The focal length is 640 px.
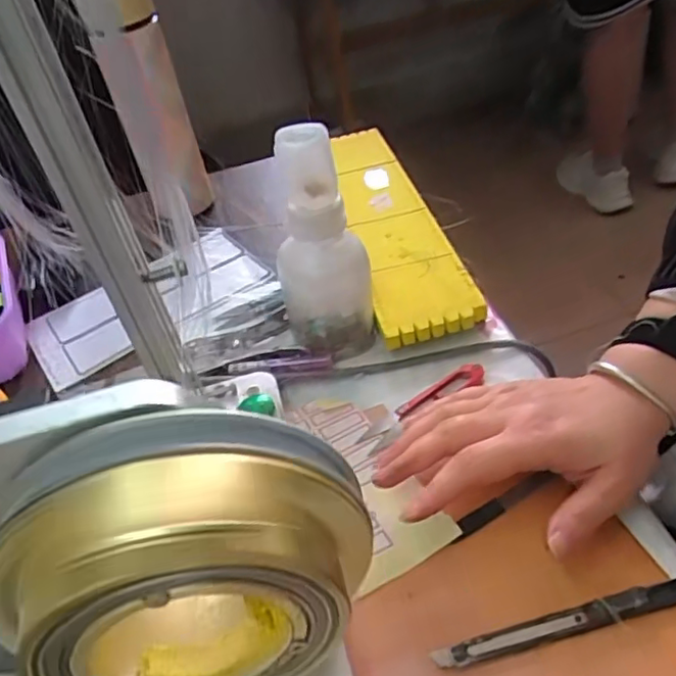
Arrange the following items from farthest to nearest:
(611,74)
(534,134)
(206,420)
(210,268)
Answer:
(534,134), (611,74), (210,268), (206,420)

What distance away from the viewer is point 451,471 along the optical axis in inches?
13.46

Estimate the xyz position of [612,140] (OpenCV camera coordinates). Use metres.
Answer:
(0.818, -0.589, 1.918)

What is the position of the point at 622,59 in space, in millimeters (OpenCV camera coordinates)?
(783, -766, 1772)

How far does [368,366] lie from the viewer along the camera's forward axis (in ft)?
1.569

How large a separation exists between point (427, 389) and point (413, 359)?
3.3 centimetres

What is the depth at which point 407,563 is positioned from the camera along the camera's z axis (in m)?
0.357

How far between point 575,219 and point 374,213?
4.590 ft

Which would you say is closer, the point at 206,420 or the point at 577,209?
the point at 206,420

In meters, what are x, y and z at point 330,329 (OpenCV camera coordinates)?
(-0.006, -0.006, 0.468)

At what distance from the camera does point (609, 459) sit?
344mm

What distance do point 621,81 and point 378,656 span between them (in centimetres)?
191.7

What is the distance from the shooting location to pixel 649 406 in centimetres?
37.2

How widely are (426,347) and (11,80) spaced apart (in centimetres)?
31.2

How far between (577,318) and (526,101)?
3.192 feet

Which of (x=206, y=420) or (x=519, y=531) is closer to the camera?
(x=206, y=420)

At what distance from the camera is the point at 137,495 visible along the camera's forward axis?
0.570ft

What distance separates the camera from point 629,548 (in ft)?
1.124

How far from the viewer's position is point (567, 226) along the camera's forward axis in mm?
1797

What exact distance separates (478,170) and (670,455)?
197.2 centimetres

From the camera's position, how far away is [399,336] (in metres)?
0.469

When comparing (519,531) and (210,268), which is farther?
(210,268)

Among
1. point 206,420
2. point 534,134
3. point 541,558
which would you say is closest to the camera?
point 206,420
